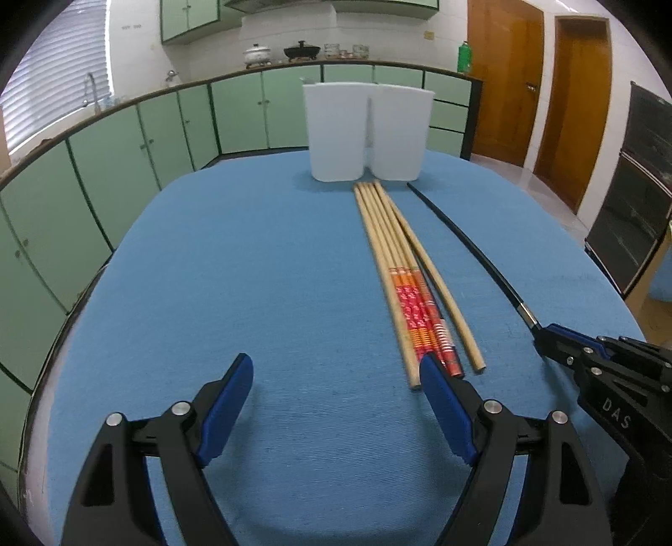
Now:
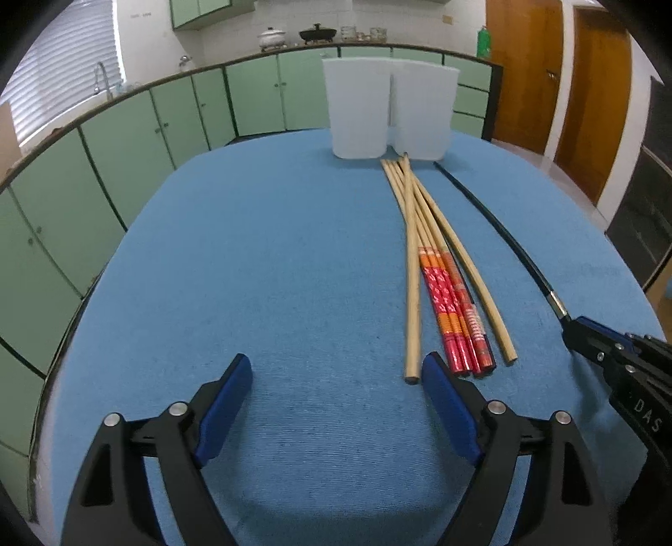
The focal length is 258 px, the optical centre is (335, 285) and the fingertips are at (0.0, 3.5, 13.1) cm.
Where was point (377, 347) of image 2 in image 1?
[355, 360]
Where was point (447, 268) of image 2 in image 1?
[417, 286]
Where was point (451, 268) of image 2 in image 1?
[421, 286]
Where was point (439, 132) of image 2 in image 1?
[414, 154]
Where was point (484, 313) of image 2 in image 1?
[453, 326]
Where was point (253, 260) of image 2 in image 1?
[240, 276]
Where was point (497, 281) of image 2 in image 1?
[467, 296]
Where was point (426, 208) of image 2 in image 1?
[398, 229]
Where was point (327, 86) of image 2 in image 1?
[307, 110]
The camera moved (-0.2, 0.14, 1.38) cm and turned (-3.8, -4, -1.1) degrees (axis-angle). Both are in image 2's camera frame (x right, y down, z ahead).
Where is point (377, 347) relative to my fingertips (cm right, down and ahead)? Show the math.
In image 1: (355, 360)
Lens distortion: small
Corrected for the turn = (355, 360) rotated by (3.8, 4, 1.1) degrees = (371, 343)
Shift in x = 371 - 377 = -6 px, too small to triangulate
Estimated depth ≈ 12.9 cm
Right of the camera = (x - centre x) × depth / focal length = (377 - 335) × 12.9 / 258 = 2.1 cm
Down from the camera = (y - centre y) × depth / focal length = (347 - 285) × 12.9 / 258 = 3.1 cm
From the fingertips = (right, down, depth) - fingertips = (2.1, 3.1, 12.9) - (0.0, 3.5, 13.1) = (2.1, -0.4, -0.2) cm
Is that point where the fingertips would close? maybe
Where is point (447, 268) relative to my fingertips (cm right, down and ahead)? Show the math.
In image 1: (417, 286)
Lens distortion: small
Corrected for the turn = (417, 286) rotated by (3.8, 4, 1.1) degrees = (438, 270)
Shift in x = 438 - 447 = -9 px, too small to triangulate
Estimated depth ≈ 15.2 cm
Right of the camera ≈ 7.0 cm
Down from the camera ≈ -1.1 cm
From the fingertips = (right, down, depth) - fingertips = (7.0, -1.1, 15.2) - (0.0, 3.5, 13.1) = (7.0, -4.6, 2.1) cm
Is that point where the fingertips would close? no
